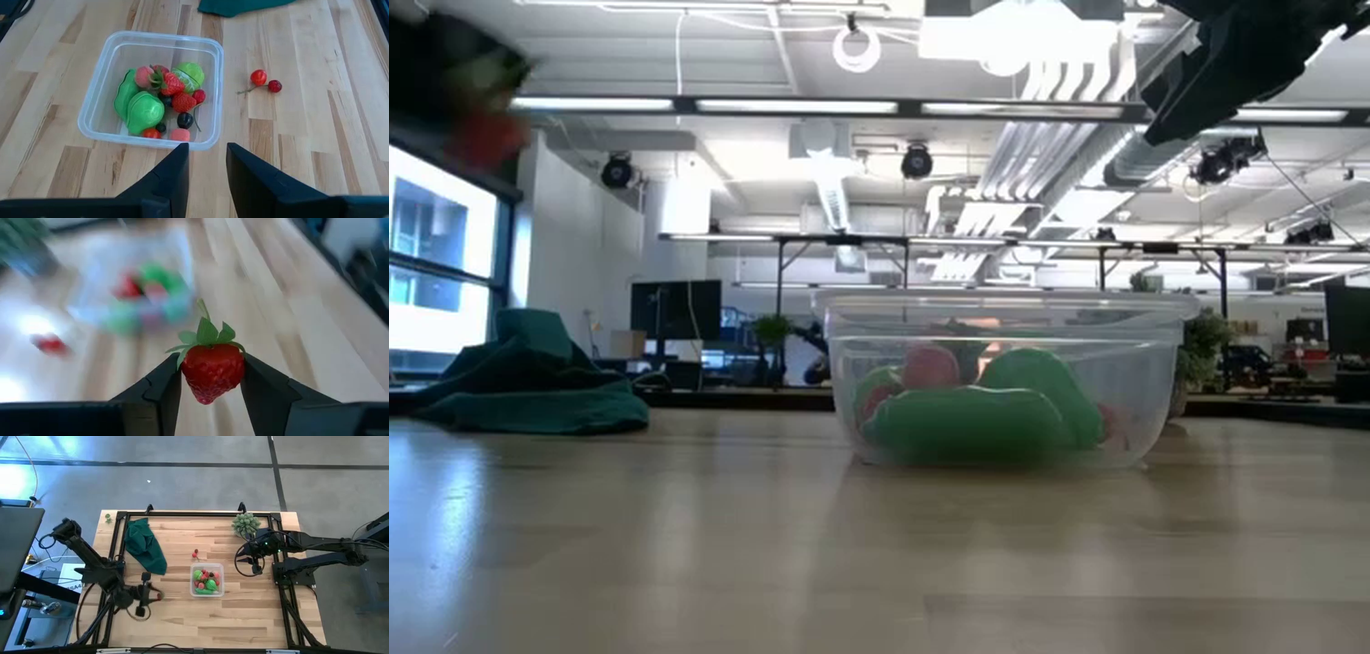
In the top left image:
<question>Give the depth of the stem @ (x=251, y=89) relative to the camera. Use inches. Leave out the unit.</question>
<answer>14.8</answer>
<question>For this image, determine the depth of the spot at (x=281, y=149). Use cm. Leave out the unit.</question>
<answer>32.9</answer>
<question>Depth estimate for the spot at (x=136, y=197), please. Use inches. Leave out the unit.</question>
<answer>2.2</answer>
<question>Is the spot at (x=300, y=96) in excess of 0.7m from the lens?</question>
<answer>No.</answer>
